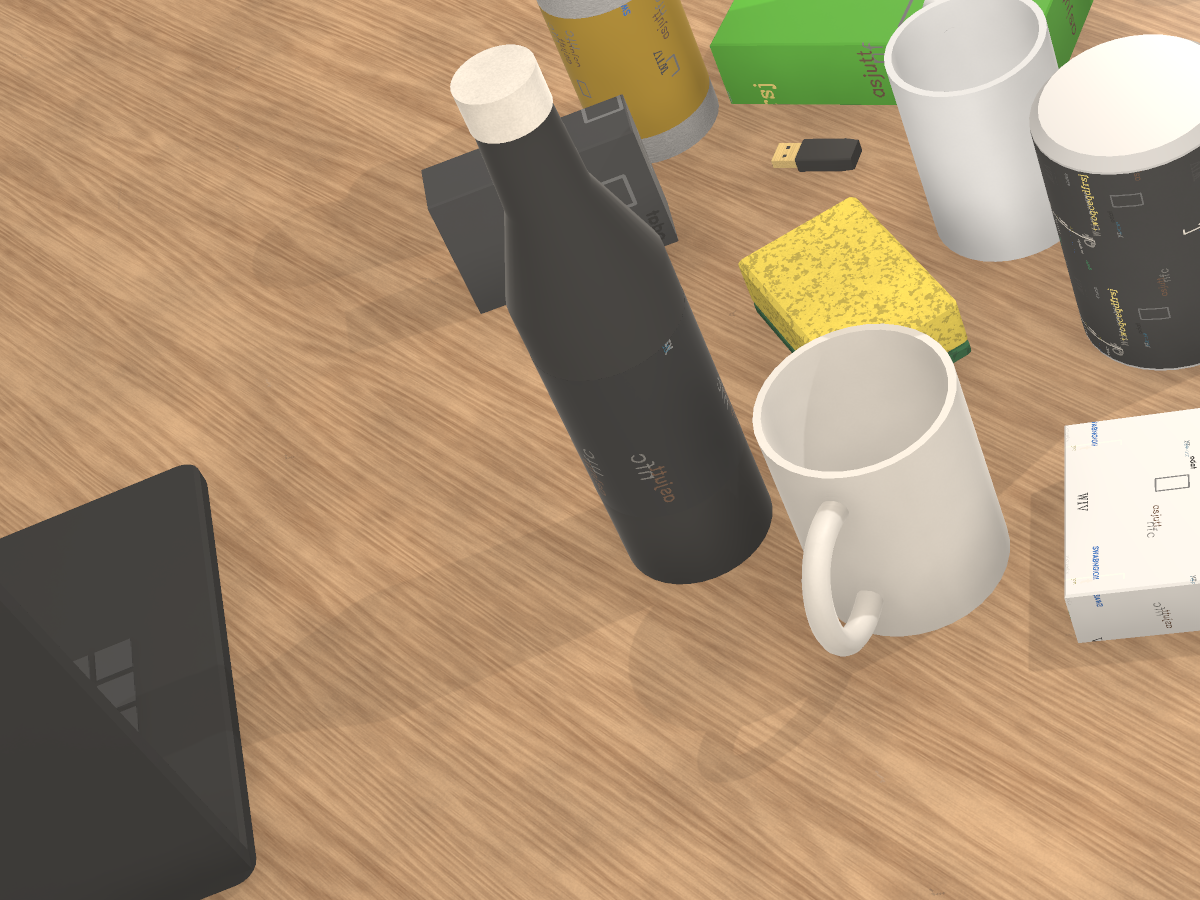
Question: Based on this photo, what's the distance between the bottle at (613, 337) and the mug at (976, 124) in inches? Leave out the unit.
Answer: 7.7

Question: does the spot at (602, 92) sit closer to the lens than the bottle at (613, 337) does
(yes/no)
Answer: No

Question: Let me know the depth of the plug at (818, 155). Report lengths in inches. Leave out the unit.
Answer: 42.8

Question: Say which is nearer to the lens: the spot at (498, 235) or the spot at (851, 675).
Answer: spot at (851, 675)

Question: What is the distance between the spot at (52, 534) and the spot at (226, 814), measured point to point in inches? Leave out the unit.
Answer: 7.9

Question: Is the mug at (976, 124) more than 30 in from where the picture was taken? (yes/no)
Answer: Yes

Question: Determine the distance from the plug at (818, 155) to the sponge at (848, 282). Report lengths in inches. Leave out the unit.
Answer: 4.5

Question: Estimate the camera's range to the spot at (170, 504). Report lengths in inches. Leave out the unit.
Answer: 41.8

